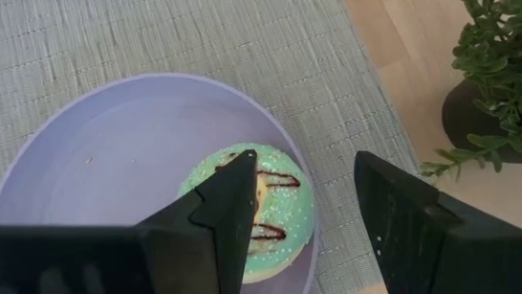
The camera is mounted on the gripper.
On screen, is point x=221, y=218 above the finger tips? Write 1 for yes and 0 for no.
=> 0.
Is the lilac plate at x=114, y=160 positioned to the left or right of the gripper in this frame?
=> Left.
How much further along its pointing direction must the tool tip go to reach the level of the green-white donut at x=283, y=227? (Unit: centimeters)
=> Around 4.1 centimeters.
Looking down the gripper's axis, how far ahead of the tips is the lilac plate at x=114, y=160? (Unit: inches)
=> Around 3.9 inches.
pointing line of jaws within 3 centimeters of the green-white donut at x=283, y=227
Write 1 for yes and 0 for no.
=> 0
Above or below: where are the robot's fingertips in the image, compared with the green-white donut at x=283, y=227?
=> Above.
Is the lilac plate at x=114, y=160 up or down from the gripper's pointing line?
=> Down.
